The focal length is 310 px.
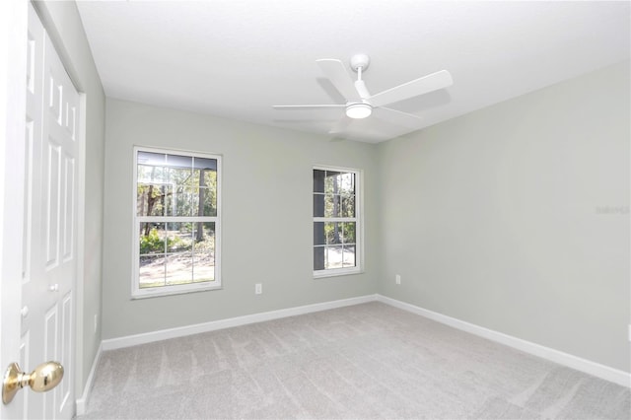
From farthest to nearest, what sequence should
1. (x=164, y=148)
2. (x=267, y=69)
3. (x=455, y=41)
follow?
(x=164, y=148) > (x=267, y=69) > (x=455, y=41)

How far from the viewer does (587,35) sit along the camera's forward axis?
2084mm

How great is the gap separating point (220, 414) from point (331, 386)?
0.81 metres

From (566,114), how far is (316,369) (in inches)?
121

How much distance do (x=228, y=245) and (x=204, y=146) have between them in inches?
46.3

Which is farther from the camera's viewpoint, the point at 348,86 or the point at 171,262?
the point at 171,262

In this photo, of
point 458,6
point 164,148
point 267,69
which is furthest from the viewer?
point 164,148

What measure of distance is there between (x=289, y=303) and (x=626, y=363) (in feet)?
10.5

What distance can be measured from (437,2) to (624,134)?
1.89 m

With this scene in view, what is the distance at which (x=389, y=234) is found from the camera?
4656 mm

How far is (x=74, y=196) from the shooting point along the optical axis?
6.18 feet

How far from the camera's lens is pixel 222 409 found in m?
2.07

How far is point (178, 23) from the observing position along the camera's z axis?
6.47 feet

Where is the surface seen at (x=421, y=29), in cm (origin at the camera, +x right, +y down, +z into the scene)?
(69, -117, 202)

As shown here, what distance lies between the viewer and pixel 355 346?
10.1ft

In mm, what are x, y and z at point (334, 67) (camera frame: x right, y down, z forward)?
(111, -820, 1796)

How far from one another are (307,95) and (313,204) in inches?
65.8

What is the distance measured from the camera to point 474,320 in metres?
3.44

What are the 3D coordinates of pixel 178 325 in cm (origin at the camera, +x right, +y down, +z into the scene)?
(-147, 124, 335)

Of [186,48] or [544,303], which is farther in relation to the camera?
[544,303]

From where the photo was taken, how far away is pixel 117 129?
123 inches

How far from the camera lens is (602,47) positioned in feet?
7.32

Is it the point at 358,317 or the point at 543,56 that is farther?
the point at 358,317
